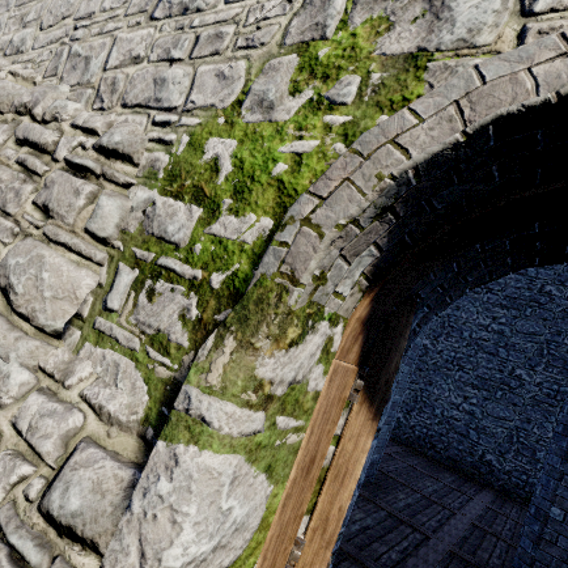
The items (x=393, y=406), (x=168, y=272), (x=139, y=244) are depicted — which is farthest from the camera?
(x=393, y=406)

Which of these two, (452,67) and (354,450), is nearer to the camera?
(452,67)

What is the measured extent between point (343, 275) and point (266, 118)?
112cm

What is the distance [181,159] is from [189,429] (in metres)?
1.88

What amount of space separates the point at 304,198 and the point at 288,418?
3.89 ft

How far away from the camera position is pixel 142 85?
3453 mm

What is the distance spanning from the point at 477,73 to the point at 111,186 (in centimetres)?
252

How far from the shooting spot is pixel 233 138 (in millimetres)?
2716

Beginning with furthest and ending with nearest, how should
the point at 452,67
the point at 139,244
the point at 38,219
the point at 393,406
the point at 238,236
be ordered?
the point at 393,406 > the point at 38,219 > the point at 139,244 > the point at 238,236 > the point at 452,67

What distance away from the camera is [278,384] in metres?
2.14

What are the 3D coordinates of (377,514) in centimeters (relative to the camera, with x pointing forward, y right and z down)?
(858, 177, 452)

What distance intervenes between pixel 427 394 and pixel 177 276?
714 inches

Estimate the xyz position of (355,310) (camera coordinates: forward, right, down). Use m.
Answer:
(2.62, 0.42, 0.16)

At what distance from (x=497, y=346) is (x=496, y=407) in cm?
240

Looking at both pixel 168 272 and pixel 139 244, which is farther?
pixel 139 244

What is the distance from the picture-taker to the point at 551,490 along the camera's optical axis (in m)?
7.85

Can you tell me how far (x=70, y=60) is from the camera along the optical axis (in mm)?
4340

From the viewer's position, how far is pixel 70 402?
2.60 metres

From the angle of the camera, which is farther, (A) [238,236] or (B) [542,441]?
(B) [542,441]

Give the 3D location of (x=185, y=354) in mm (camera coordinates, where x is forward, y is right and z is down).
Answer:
(2425, -593, 413)

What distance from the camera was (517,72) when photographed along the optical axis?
5.97ft

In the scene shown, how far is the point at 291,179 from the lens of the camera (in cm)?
239

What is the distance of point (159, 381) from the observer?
2.47 meters
